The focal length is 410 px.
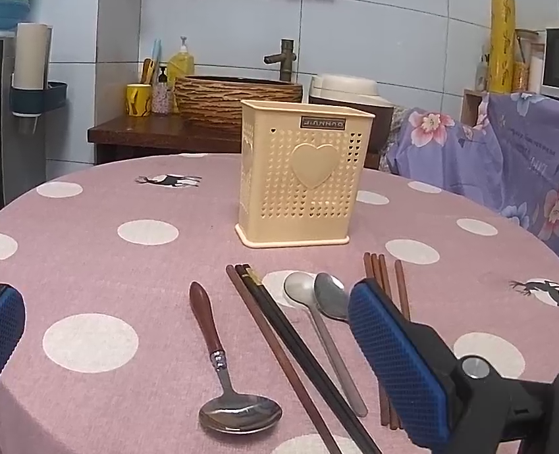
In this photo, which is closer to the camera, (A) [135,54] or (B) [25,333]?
(B) [25,333]

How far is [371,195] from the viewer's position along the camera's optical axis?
68.7 cm

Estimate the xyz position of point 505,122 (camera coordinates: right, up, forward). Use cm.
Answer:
(77.1, 30.5, 115.9)

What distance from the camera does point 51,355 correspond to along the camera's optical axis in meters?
0.24

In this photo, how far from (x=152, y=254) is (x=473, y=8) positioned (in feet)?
5.17

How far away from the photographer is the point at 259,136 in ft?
1.31

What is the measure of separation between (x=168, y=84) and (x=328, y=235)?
100.2 cm

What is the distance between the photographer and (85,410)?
20.5cm

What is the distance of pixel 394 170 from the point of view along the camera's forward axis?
3.411 ft

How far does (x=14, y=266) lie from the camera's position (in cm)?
32.4

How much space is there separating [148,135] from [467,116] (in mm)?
1203

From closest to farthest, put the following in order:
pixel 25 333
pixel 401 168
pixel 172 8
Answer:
1. pixel 25 333
2. pixel 401 168
3. pixel 172 8

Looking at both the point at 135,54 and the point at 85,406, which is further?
the point at 135,54

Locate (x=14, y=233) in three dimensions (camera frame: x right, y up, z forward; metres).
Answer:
(-0.293, -0.015, 0.383)

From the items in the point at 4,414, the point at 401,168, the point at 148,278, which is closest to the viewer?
the point at 4,414

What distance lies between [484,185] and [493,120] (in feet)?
1.11

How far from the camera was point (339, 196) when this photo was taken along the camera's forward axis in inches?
18.16

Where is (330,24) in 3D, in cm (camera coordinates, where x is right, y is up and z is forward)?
(21.3, 71.6, 133.1)

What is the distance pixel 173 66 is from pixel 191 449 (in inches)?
51.88

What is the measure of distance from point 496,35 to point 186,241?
1.35 m

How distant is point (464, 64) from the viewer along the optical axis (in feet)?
4.61

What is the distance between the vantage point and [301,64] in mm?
1382

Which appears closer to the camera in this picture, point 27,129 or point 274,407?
point 274,407
